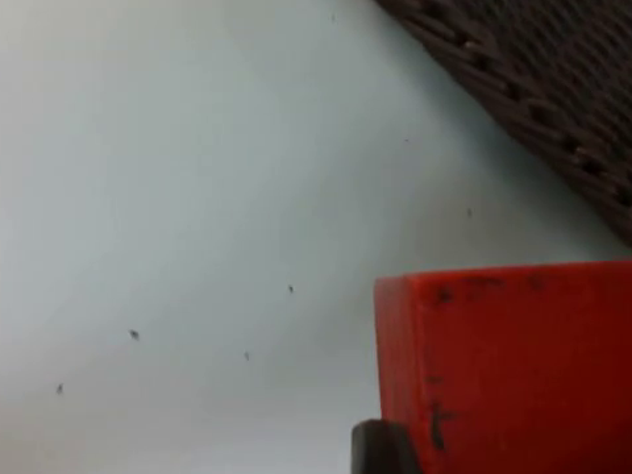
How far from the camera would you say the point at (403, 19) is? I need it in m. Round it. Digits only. 0.27
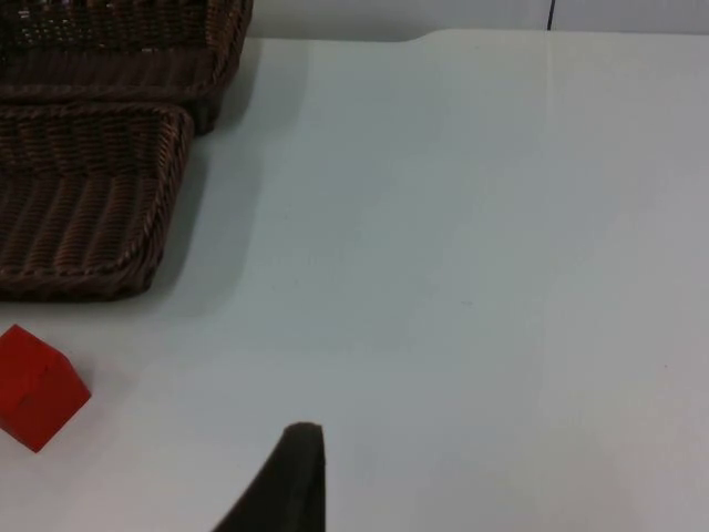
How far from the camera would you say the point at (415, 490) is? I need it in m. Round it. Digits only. 0.40
